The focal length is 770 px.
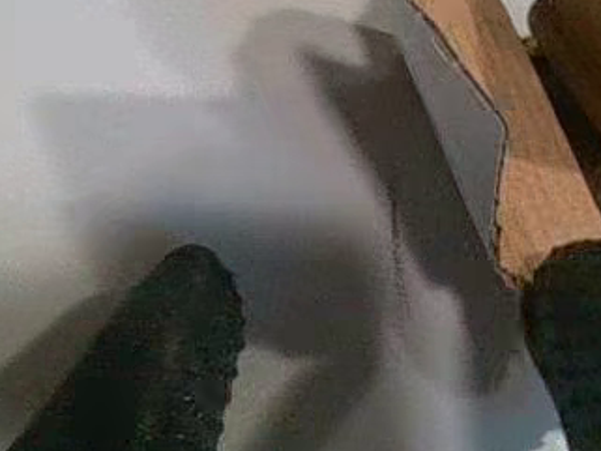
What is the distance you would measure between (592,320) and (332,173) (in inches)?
2.51

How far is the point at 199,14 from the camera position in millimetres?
145

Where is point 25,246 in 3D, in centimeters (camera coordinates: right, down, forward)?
(-3.9, 0.3, 10.7)

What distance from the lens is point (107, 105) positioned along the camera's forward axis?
0.413ft

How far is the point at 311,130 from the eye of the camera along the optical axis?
0.139 metres

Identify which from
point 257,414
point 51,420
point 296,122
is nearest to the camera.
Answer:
point 51,420

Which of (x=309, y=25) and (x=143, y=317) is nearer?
(x=143, y=317)

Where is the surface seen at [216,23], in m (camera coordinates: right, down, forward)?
(-0.016, -0.038, 0.146)

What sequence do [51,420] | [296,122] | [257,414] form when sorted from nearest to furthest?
[51,420], [257,414], [296,122]

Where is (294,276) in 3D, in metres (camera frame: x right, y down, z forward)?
(-0.001, 0.008, 0.119)

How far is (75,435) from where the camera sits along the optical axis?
0.068m

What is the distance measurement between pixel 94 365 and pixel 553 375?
0.051 m

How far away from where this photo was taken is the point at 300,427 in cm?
10.5

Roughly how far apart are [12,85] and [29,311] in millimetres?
40

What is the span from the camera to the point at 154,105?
5.09 inches

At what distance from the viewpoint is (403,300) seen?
0.124m

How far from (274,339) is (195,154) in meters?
0.035

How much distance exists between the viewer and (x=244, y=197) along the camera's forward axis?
12.5 centimetres

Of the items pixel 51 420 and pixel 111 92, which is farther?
pixel 111 92

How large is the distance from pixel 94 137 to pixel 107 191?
0.41 inches

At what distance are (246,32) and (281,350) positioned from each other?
67 millimetres

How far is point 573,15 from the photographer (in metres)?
0.133

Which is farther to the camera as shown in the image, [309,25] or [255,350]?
[309,25]
